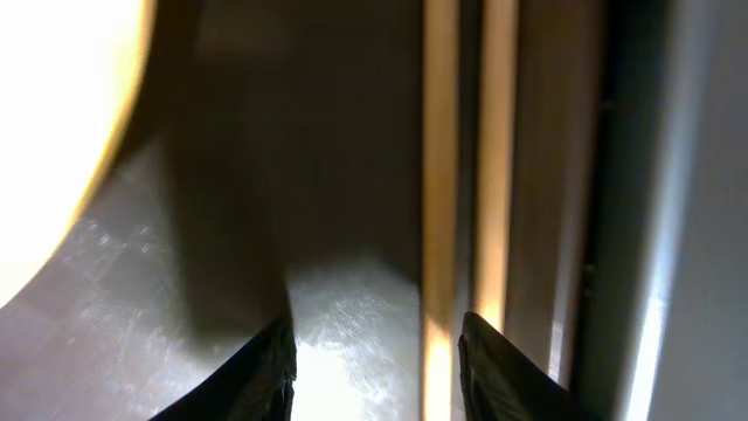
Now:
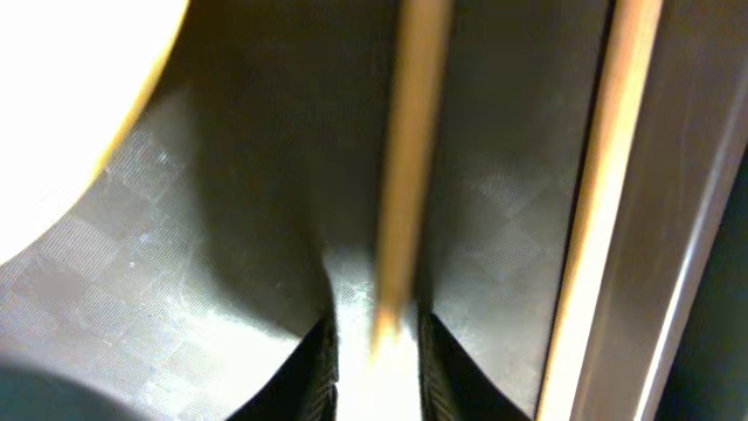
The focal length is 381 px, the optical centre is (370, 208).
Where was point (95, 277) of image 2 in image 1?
[34, 353]
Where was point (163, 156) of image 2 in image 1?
[107, 236]
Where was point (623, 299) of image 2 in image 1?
[521, 339]
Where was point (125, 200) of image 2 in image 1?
[70, 277]
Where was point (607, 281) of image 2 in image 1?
[507, 323]
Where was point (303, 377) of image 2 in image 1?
on the gripper
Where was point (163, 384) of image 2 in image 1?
out of view
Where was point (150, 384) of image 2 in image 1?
out of view
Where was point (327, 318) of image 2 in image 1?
on the gripper
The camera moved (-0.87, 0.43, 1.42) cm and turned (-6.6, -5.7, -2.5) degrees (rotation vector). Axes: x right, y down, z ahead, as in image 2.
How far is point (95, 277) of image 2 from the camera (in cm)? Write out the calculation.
In image 1: (34, 353)
Lens distortion: small
Corrected for the turn = (34, 353) rotated by (6.6, 5.7, 2.5) degrees = (101, 284)
Shift in y = 284 - 277 = 7 px, too small to triangulate
Estimated depth ~ 8.6 cm
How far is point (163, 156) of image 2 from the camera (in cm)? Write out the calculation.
In image 1: (107, 236)
Lens distortion: small
Corrected for the turn = (107, 236) rotated by (6.6, 5.7, 2.5) degrees = (160, 182)
Shift in y = 182 - 156 = 26 px
Pixels from centre = 182 - 208 = -26 px
Depth = (focal length * move down - pixels from centre * move ahead) / shift = (381 * 0.43 - (-26) * 1.42) / 26 = (163.83 - (-36.92)) / 26 = 200.75 / 26 = 7.7 cm
